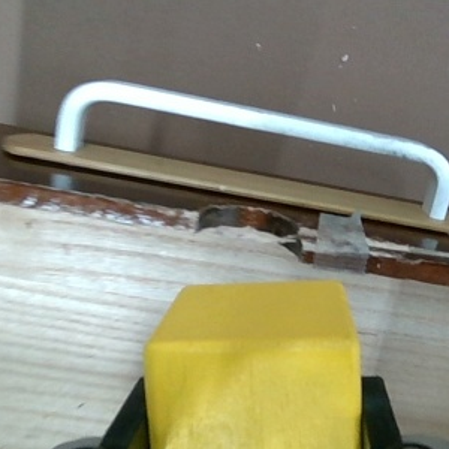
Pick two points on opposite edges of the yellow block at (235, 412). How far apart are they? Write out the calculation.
Actual size ≈ 4.9 cm
Edges: (146, 415), (360, 408)
Size in pixels = sqrt((360 - 146)^2 + (415 - 408)^2) = 214 px
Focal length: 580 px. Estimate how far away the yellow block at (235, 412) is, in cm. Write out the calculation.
Distance from the camera = focal length * actual size / size in pixels = 580 * 4.9 / 214 = 13.3 cm
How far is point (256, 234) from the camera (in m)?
0.233
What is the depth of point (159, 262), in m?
0.284
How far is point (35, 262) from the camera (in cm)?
27.9
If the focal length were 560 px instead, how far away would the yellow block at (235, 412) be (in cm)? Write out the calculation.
Distance from the camera = focal length * actual size / size in pixels = 560 * 4.9 / 214 = 12.8 cm
